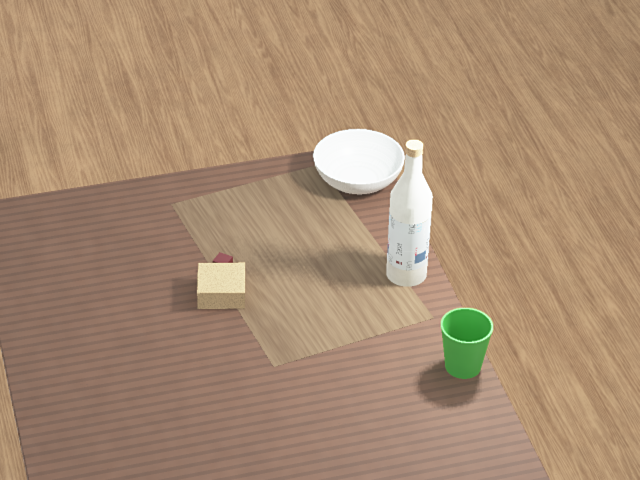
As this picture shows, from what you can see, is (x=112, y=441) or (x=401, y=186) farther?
(x=401, y=186)

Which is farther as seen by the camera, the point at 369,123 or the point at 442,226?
the point at 369,123

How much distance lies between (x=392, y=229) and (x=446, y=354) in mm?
275

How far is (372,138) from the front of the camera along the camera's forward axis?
11.712 ft

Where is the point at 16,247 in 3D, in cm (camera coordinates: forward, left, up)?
(336.0, 57.8, -1.4)

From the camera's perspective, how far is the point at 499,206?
15.548ft

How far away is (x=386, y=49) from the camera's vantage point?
5.32 metres

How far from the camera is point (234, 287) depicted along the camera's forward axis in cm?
321.9

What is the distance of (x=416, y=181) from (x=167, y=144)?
6.156 feet

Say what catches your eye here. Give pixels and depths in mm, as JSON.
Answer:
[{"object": "cup", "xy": [465, 341], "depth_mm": 3134}, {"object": "bottle", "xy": [409, 222], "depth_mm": 3192}]

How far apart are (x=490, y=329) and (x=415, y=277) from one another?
258 mm

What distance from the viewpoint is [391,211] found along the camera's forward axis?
320.7 cm

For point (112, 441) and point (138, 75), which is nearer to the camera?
point (112, 441)

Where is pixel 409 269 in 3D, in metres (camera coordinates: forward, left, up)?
(3.263, -0.166, -0.055)

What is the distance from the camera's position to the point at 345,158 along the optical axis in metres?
3.57

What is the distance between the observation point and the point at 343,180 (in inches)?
138.95

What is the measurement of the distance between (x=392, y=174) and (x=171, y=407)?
2.335ft

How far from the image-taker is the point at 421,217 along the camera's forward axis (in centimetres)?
319.0
